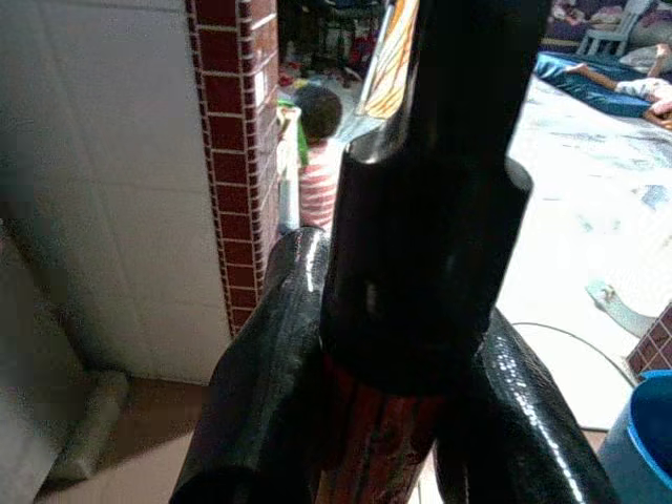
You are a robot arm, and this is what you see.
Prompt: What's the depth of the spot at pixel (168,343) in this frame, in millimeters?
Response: The depth is 865 millimeters.

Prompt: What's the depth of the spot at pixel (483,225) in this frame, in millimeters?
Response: The depth is 61 millimeters.

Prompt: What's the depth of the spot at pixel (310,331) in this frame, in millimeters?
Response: The depth is 65 millimeters.

